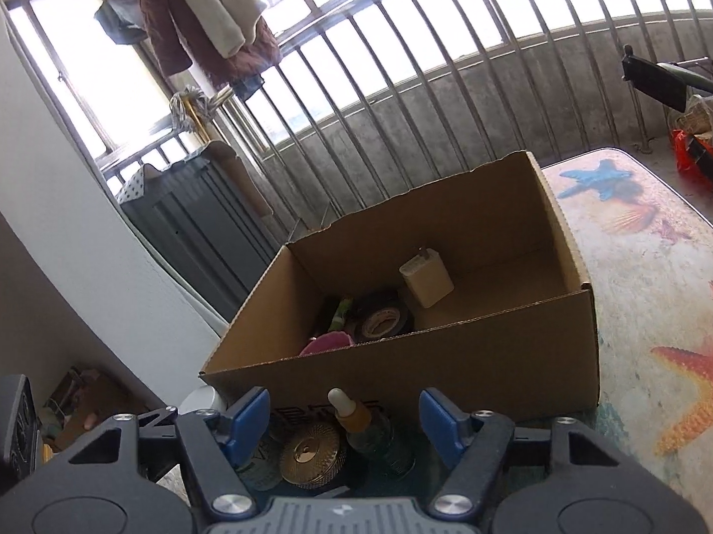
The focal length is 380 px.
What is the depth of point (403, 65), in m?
1.358
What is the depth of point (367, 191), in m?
1.906
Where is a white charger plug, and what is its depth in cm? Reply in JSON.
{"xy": [426, 278], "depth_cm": 38.0}
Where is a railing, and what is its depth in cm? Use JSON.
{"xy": [439, 125], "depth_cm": 150.7}
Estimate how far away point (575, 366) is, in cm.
18.8
